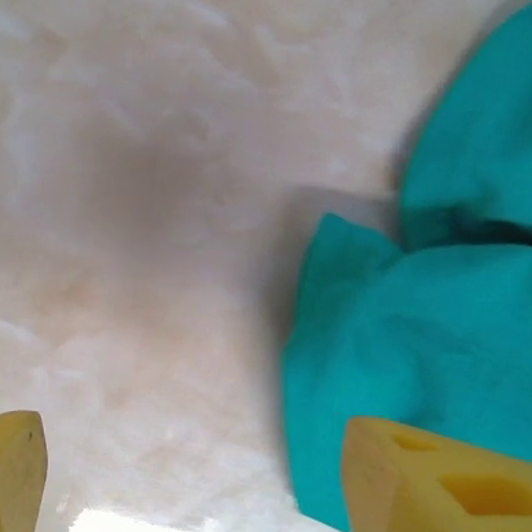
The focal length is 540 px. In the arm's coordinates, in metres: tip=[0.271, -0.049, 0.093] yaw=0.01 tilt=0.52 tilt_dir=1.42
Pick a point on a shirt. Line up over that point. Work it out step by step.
Shirt: at (488, 322)
Where the gripper would land: (169, 362)
Offset right in the picture ~ 0.086 m
Offset up in the picture ~ 0.016 m
Picture right, in the arm's axes = (cos(yaw), sin(yaw)) = (cos(0.01), sin(0.01)) = (1.000, 0.010)
Picture up, in the arm's axes = (-sin(yaw), cos(yaw)) = (-0.010, 1.000)
Move = offset right * picture right + offset up * picture up = 0.086 * (1.000, 0.010) + 0.016 * (-0.010, 1.000) = (0.086, 0.017) m
New position = tip + move = (0.271, -0.049) + (0.086, 0.017) = (0.357, -0.032) m
Distance to move = sqrt(0.086**2 + 0.017**2) = 0.088 m
Lined up before the move (within 0.02 m)? 0.088 >= 0.02, so no
